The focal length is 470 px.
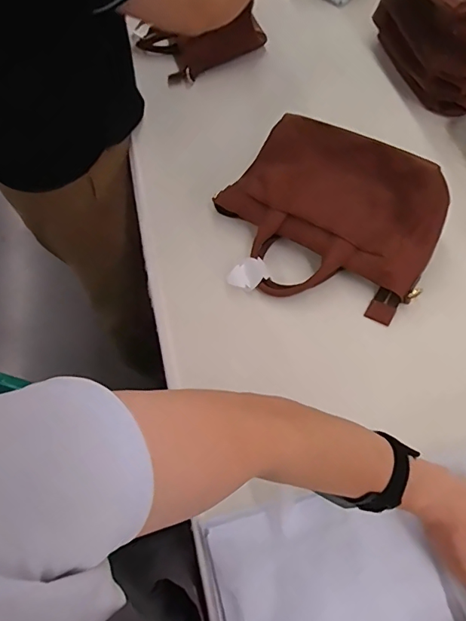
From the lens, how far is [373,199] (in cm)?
62.6

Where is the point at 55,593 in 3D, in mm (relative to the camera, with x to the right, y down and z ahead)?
(-68, 108, 178)

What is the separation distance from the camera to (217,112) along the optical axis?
0.794 meters

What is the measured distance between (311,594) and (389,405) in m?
0.217

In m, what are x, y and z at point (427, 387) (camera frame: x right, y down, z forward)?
(0.227, 0.090, 0.546)

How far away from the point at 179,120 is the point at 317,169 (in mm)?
333

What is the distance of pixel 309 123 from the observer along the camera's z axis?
653mm

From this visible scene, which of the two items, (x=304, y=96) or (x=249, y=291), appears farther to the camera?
(x=304, y=96)

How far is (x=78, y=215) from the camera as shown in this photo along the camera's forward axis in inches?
34.16

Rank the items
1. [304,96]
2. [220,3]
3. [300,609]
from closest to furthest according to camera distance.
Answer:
[300,609] < [220,3] < [304,96]

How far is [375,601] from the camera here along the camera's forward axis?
0.436m

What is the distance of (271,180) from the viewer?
0.663 metres

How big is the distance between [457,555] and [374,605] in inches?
3.56

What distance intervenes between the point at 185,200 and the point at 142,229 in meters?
0.082

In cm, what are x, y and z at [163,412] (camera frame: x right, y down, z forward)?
(-4.0, 5.8, 26.6)

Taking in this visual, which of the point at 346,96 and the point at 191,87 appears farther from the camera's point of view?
the point at 191,87

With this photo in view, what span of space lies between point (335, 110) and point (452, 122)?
204 millimetres

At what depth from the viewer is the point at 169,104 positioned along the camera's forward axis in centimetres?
91.9

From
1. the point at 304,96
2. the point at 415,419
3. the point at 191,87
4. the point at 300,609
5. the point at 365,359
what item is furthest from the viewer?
the point at 191,87

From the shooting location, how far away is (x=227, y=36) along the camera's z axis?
917mm

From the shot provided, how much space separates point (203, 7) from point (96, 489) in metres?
0.683

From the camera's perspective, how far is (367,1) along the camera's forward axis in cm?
105.6
